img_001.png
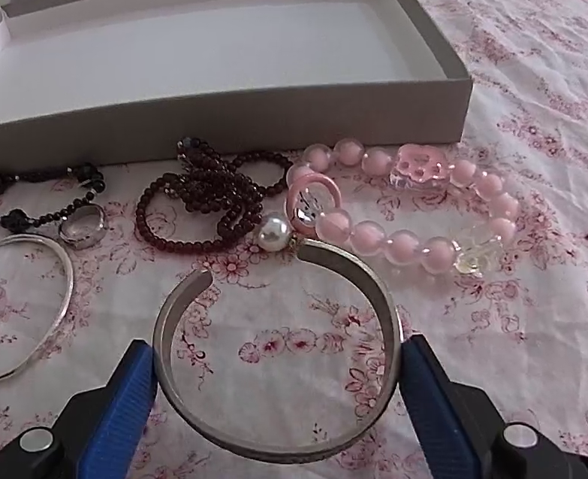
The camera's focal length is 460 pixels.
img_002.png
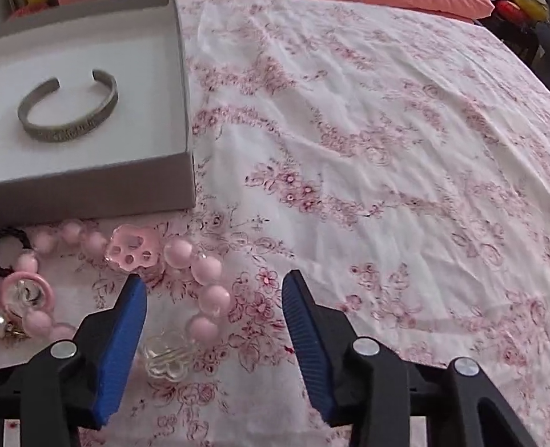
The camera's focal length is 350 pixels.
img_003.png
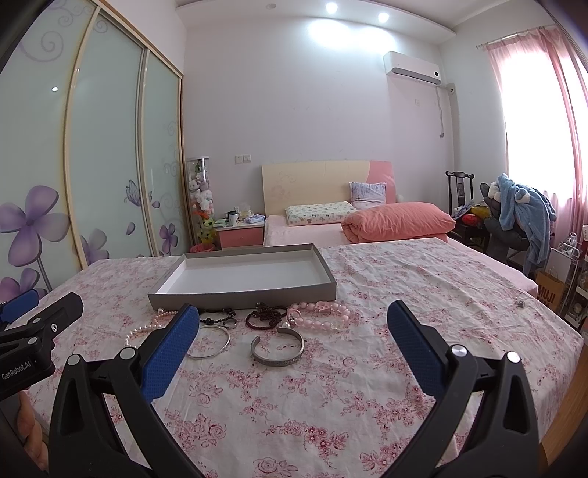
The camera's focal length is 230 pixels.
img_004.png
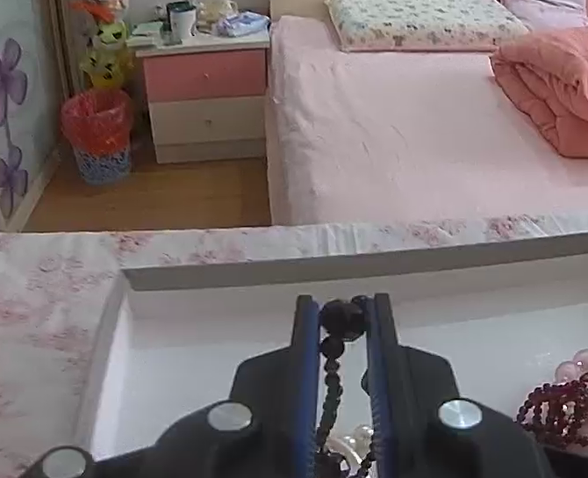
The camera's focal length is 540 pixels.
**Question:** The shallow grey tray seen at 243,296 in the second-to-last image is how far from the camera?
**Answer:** About 34.3 cm

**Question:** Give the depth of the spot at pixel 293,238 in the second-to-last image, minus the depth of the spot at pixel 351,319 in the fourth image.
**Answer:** 158.2 cm

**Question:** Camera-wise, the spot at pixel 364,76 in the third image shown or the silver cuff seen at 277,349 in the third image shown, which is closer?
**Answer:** The silver cuff seen at 277,349 in the third image shown

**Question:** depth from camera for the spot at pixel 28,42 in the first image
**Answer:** About 32.0 cm

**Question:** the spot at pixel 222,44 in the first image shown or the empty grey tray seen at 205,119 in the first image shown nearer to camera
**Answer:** The empty grey tray seen at 205,119 in the first image shown

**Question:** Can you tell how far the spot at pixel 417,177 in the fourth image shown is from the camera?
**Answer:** About 103.1 cm

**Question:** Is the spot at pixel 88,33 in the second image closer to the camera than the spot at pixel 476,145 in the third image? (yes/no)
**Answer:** Yes

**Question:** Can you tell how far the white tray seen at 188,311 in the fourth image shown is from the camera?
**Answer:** About 28.2 cm

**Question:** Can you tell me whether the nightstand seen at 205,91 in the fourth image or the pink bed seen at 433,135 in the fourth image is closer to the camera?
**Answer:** The pink bed

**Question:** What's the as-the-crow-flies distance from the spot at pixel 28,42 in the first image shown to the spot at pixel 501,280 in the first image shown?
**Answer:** About 38.5 cm

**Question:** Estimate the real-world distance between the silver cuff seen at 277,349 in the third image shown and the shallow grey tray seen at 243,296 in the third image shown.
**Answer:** About 11.2 cm

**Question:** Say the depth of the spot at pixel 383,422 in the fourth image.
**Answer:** About 8.4 cm

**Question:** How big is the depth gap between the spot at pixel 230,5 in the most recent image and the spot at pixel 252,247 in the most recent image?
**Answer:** About 157.3 cm

